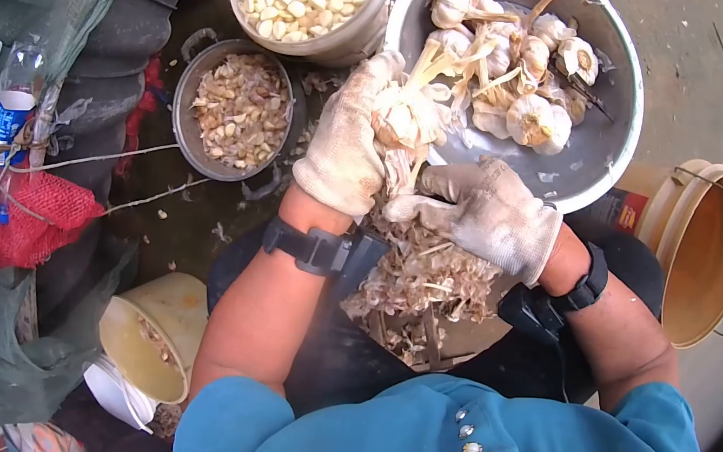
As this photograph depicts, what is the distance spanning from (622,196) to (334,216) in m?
0.559

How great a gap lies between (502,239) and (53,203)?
0.458m

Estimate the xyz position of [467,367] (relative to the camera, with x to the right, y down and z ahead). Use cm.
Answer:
(15.3, 20.3, 42.9)

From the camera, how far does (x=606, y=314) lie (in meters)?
0.220

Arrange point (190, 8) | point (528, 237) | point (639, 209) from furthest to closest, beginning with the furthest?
point (190, 8), point (639, 209), point (528, 237)

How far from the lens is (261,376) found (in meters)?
0.268

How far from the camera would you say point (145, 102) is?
0.707m

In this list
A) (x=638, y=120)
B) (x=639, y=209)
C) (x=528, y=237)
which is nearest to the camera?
(x=528, y=237)

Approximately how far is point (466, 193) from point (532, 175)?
0.198 metres

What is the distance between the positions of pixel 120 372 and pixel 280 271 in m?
0.844

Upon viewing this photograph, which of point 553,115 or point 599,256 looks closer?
point 599,256

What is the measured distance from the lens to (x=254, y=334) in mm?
258

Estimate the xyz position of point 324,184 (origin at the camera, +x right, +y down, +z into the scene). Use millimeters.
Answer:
(-27, -29, 237)

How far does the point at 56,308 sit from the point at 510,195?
818 mm

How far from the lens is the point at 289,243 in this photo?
252mm

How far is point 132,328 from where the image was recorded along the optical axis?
76.8cm

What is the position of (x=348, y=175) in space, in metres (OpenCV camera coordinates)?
(-0.009, -0.037, 0.239)

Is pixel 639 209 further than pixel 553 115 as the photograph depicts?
Yes

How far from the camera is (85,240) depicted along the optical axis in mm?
602

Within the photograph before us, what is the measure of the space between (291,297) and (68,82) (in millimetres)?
403

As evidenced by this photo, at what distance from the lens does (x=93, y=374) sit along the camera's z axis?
2.380 ft

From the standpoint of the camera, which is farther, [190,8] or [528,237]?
[190,8]

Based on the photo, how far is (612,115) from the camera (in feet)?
1.000
